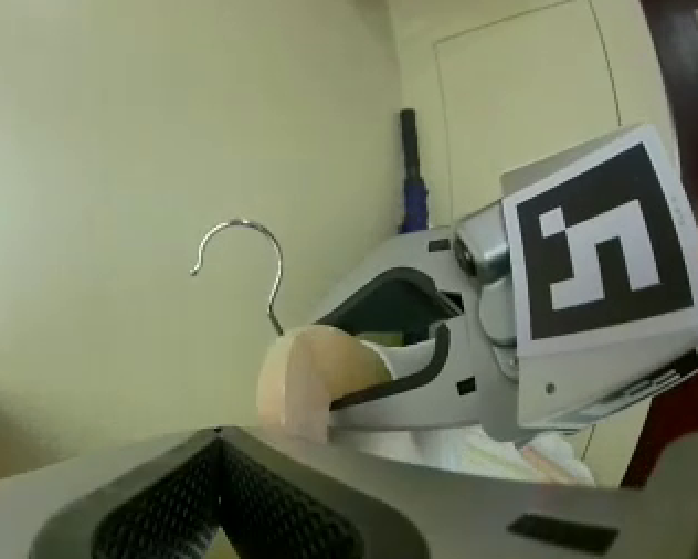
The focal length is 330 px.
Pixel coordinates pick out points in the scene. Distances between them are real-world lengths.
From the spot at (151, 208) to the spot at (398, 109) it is 0.66 m.
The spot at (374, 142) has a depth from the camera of 0.72 m.
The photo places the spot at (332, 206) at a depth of 0.63 m.
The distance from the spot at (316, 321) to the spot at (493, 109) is 0.71 m.
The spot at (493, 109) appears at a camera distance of 0.70 m.
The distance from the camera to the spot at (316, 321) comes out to 0.21 m.
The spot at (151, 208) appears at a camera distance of 0.36 m.
